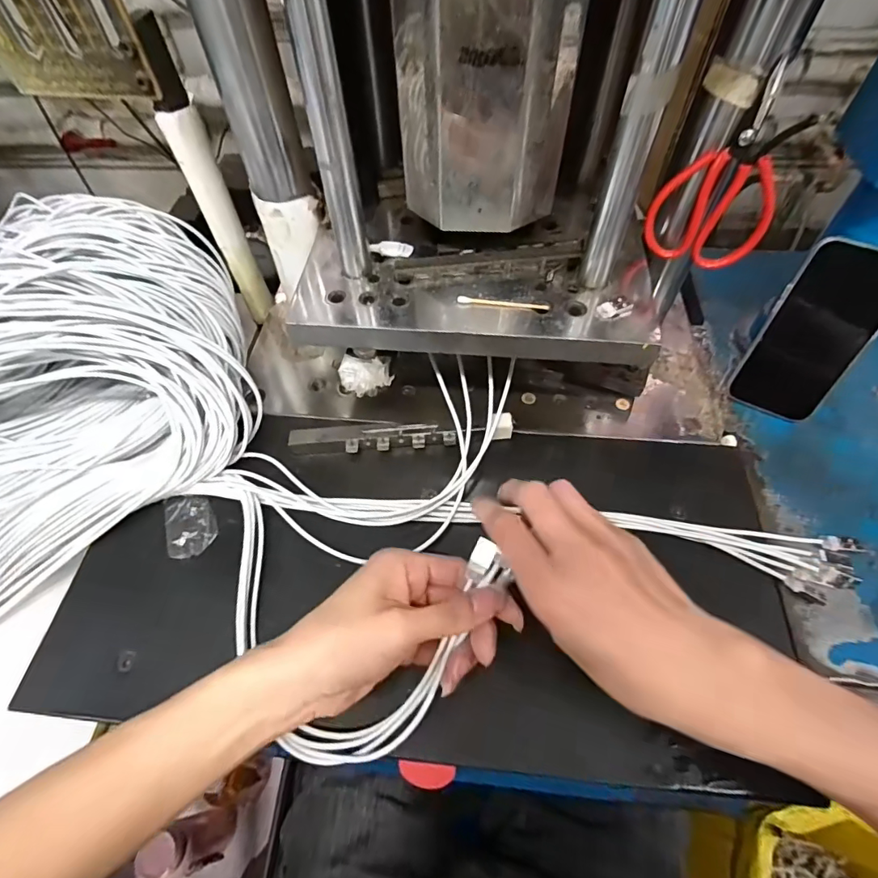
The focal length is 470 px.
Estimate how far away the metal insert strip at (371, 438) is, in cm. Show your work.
Edge pixels: (287, 443), (456, 434)
True size across the view: about 15.3 cm
Apparent size = sqrt((456 - 287)^2 + (443 - 434)^2) = 169 px
Depth = focal length * true size / apparent size = 470 * 15.3 / 169 = 42.6 cm
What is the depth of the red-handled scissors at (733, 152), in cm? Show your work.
Edge pixels: (789, 59), (644, 221)
True size across the view: about 15.6 cm
Apparent size = sqrt((789 - 644)^2 + (221 - 59)^2) = 217 px
Depth = focal length * true size / apparent size = 470 * 15.6 / 217 = 33.8 cm
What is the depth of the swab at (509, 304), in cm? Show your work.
Edge pixels: (456, 299), (549, 309)
True size across the view: about 7.2 cm
Apparent size = sqrt((549 - 456)^2 + (309 - 299)^2) = 94 px
Depth = focal length * true size / apparent size = 470 * 7.2 / 94 = 36.0 cm
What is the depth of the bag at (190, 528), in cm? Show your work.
Edge pixels: (190, 495), (190, 559)
True size across the view: about 5.3 cm
Apparent size = 559 - 495 = 64 px
Depth = focal length * true size / apparent size = 470 * 5.3 / 64 = 38.9 cm
